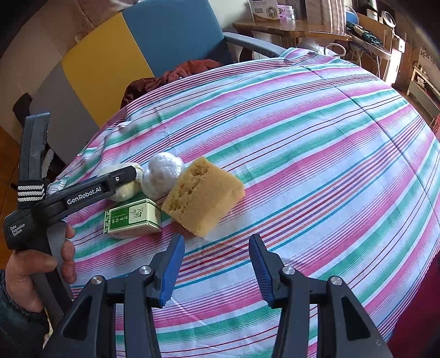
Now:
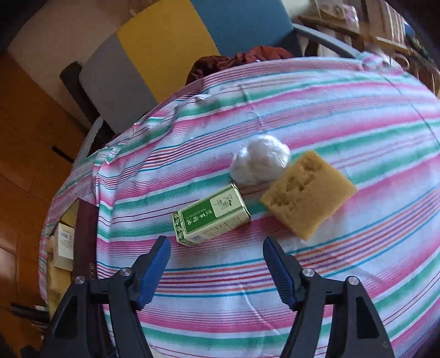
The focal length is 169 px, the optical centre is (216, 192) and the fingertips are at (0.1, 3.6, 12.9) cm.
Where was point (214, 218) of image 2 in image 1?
[127, 223]
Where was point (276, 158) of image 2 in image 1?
[169, 171]
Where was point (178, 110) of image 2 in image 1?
[106, 139]
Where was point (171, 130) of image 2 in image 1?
[101, 159]
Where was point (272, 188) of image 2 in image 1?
[169, 197]
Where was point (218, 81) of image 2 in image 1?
[139, 107]
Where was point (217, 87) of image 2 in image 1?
[138, 112]
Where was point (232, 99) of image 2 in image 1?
[148, 122]
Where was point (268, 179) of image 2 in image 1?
[169, 190]
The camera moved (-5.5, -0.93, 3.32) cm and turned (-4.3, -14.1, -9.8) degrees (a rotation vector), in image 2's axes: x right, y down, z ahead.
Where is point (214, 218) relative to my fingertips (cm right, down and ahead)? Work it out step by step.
Match in image 1: (127, 223)
Lens distortion: too large to triangulate
Depth ≈ 14.8 cm
Right of the camera = (x − centre x) × depth ÷ focal length = (214 − 216) × 14.8 ÷ 169 = -0.2 cm
Down from the camera = (y − centre y) × depth ÷ focal length = (218 − 192) × 14.8 ÷ 169 = 2.3 cm
Offset = (right, down, depth) − fingertips = (-0.2, 2.3, 14.8) − (0.1, 3.6, 12.9) = (-0.3, -1.3, 1.9) cm
Is that point where the fingertips would close? no
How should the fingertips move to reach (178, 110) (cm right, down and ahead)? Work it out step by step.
Match in image 1: (106, 139)
Lens distortion: too large to triangulate
Depth ≈ 26.8 cm
Right of the camera ≈ -6.6 cm
Down from the camera ≈ -14.5 cm
Offset = (right, down, depth) − fingertips = (-6.6, -14.5, 26.8) − (0.1, 3.6, 12.9) = (-6.7, -18.1, 13.9) cm
Is that point where the fingertips would close? no
